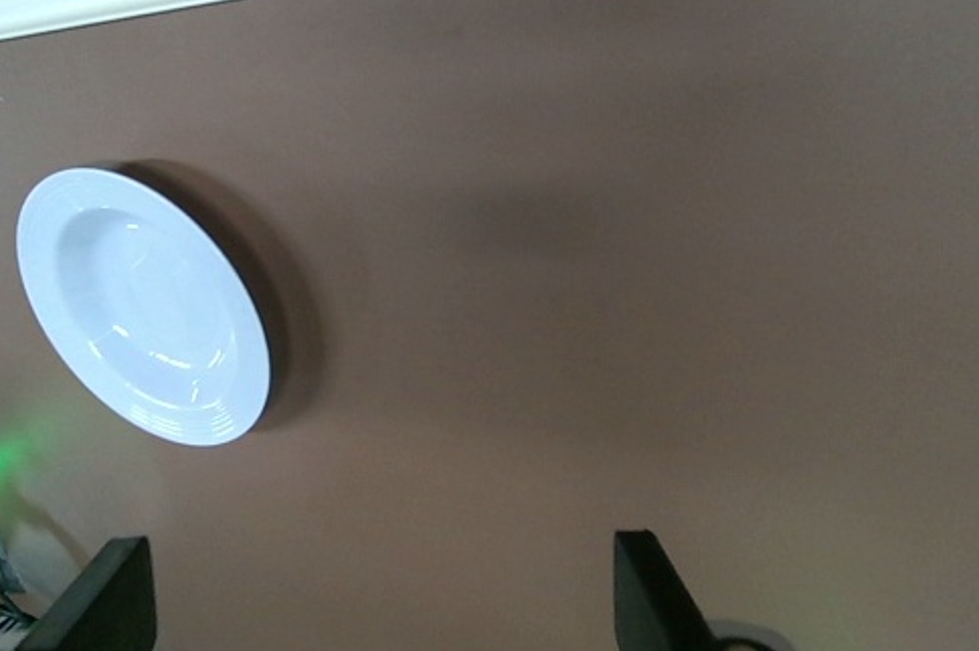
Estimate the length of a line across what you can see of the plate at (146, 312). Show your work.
Physical size ≈ 21.5 cm
Opposite edges: (30, 194), (256, 419)
Apparent size = sqrt((256 - 30)^2 + (419 - 194)^2) = 319 px
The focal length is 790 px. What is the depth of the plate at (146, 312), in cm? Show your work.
Depth = focal length * physical size / apparent size = 790 * 21.5 / 319 = 53.2 cm
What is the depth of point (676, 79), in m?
0.35
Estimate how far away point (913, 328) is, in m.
0.35
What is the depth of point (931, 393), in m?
0.36
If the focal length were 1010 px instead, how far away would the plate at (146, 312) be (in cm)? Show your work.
Depth = focal length * physical size / apparent size = 1010 * 21.5 / 319 = 68.1 cm
